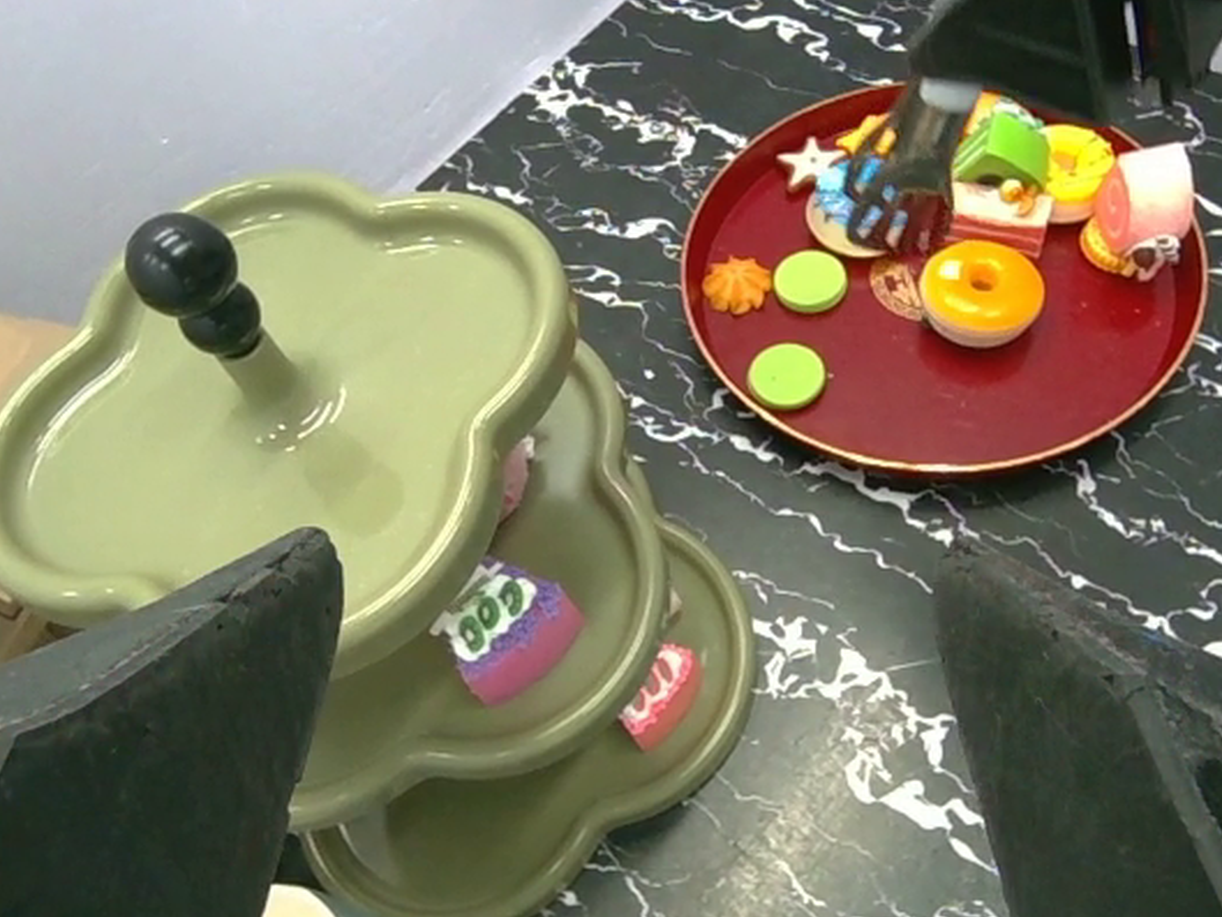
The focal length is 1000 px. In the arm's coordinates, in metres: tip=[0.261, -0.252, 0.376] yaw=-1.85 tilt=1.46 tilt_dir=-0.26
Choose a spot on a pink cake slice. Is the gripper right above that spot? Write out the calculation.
Pink cake slice: at (513, 624)
Where the gripper would land: (760, 904)
Offset right in the image ≈ -0.077 m
Offset up in the image ≈ 0.073 m
Image right, in the arm's axes = (cos(yaw), sin(yaw)) = (cos(-1.85), sin(-1.85)) = (-0.276, -0.961)
Image up, in the arm's axes = (-sin(yaw), cos(yaw)) = (0.961, -0.276)
Move = offset right · image right + offset up · image up = -0.077 · (-0.276, -0.961) + 0.073 · (0.961, -0.276) = (0.091, 0.054) m
Target = tip + move = (0.261, -0.252) + (0.091, 0.054) = (0.352, -0.198) m
Length of the move = √(0.091² + 0.054²) = 0.106 m
Lined up (within 0.02 m)? 0.106 ≥ 0.02, so no
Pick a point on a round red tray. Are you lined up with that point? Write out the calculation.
Round red tray: at (936, 409)
Where the gripper would land: (760, 904)
Offset right in the image ≈ 0.113 m
Offset up in the image ≈ 0.252 m
Image right, in the arm's axes = (cos(yaw), sin(yaw)) = (cos(-1.85), sin(-1.85)) = (-0.276, -0.961)
Image up, in the arm's axes = (-sin(yaw), cos(yaw)) = (0.961, -0.276)
Move = offset right · image right + offset up · image up = 0.113 · (-0.276, -0.961) + 0.252 · (0.961, -0.276) = (0.211, -0.178) m
Target = tip + move = (0.261, -0.252) + (0.211, -0.178) = (0.472, -0.430) m
Length of the move = √(0.211² + (-0.178)²) = 0.276 m
Lined up (within 0.02 m)? 0.276 ≥ 0.02, so no
